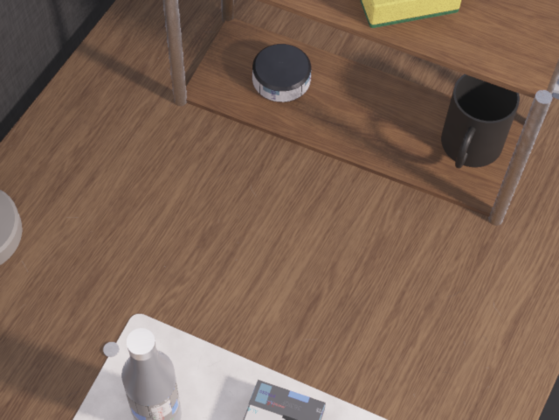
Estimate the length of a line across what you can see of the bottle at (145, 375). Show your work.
True span ~ 5.7 cm
Edge pixels: (123, 380), (173, 371)
Span in pixels = sqrt((173 - 123)**2 + (380 - 371)**2) = 51 px
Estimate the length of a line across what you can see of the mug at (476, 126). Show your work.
True span ~ 8.6 cm
Edge pixels: (446, 116), (506, 137)
Span in pixels = sqrt((506 - 446)**2 + (137 - 116)**2) = 64 px
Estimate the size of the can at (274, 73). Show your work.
True span ~ 8.3 cm
Edge pixels: (252, 73), (310, 73)
Span in pixels = 310 - 252 = 58 px
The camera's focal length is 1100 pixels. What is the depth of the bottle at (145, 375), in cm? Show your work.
Depth = focal length * true span / span in pixels = 1100 * 5.7 / 51 = 122.9 cm
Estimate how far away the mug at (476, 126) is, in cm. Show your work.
Depth = focal length * true span / span in pixels = 1100 * 8.6 / 64 = 147.8 cm
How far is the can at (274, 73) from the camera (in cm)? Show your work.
Depth = focal length * true span / span in pixels = 1100 * 8.3 / 58 = 157.4 cm
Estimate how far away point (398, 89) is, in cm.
160.3
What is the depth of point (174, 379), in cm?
124.2
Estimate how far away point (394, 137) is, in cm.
156.1
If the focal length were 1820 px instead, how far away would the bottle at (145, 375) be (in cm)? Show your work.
Depth = focal length * true span / span in pixels = 1820 * 5.7 / 51 = 203.4 cm
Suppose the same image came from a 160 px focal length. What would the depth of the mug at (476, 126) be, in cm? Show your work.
Depth = focal length * true span / span in pixels = 160 * 8.6 / 64 = 21.5 cm
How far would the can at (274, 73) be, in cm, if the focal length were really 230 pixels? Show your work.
Depth = focal length * true span / span in pixels = 230 * 8.3 / 58 = 32.9 cm
